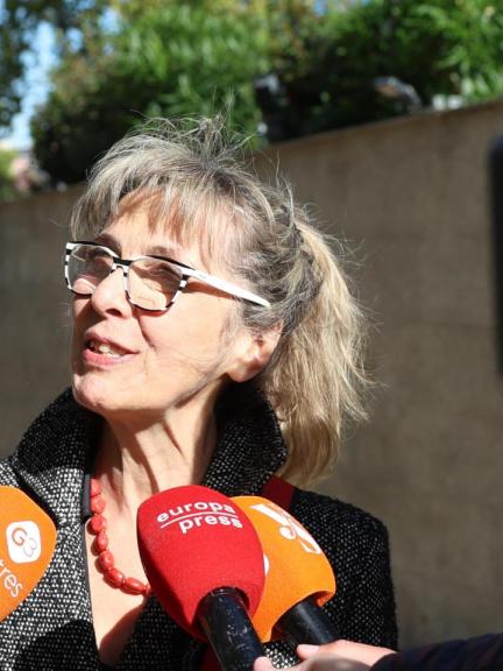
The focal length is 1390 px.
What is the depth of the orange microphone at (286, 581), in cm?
205.7
